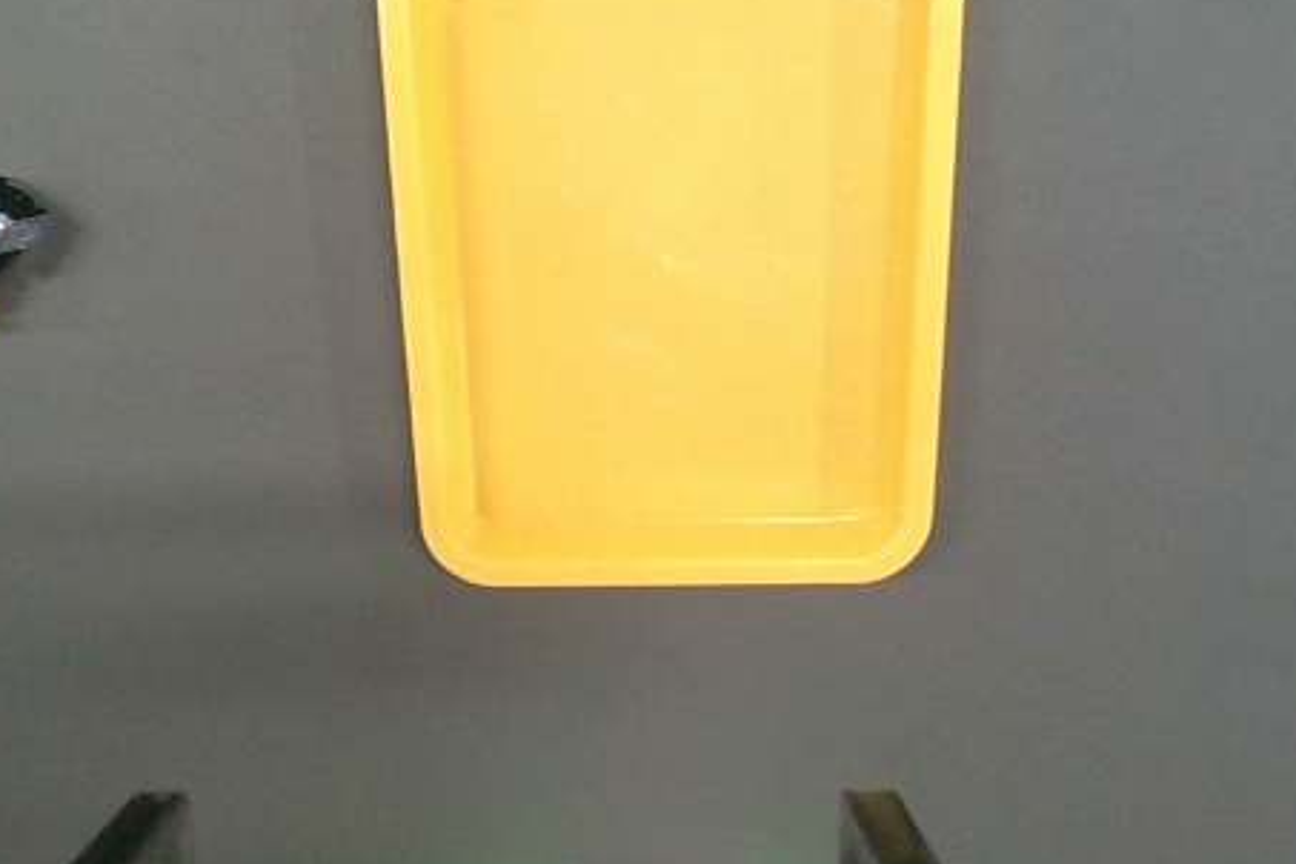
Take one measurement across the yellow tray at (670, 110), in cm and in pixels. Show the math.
Actual size ≈ 26.2 cm
Opposite edges: (398, 240), (948, 235)
Apparent size = √((948 − 398)² + (240 − 235)²) = 550 px
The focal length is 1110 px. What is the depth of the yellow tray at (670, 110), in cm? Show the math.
Depth = focal length × actual size / apparent size = 1110 × 26.2 / 550 = 52.9 cm
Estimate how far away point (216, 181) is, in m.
0.56
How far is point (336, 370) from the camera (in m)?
0.59
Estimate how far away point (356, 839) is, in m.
0.68
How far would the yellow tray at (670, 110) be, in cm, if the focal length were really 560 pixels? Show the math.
Depth = focal length × actual size / apparent size = 560 × 26.2 / 550 = 26.7 cm
